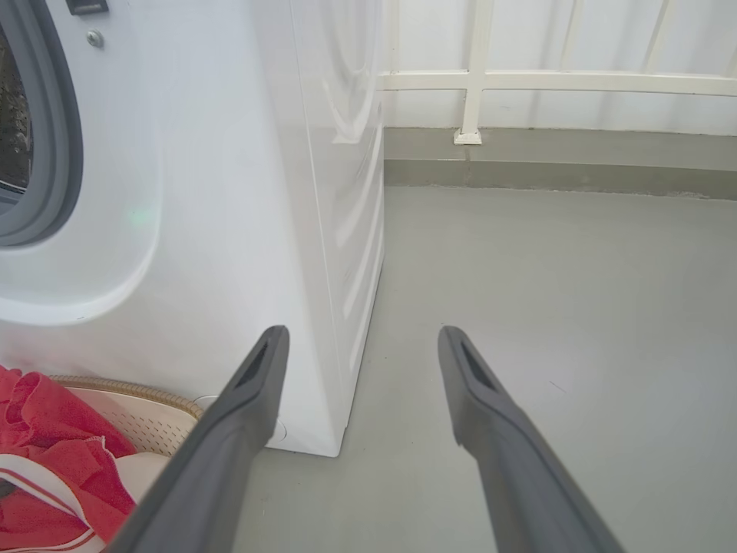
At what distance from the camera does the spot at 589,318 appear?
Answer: roughly 64 cm
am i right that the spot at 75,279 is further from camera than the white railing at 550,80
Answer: no
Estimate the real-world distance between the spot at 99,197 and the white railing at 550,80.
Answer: roughly 102 cm
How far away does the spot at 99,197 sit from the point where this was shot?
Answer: roughly 27 cm
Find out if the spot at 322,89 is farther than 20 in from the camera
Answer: no
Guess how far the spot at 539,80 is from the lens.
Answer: roughly 96 cm
